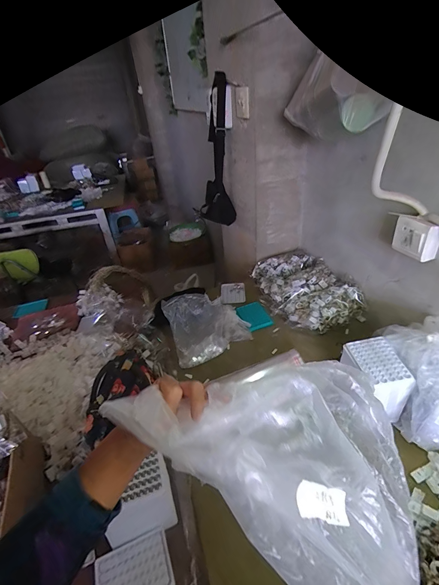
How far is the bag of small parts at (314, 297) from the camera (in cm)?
105.4
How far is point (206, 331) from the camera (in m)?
0.84
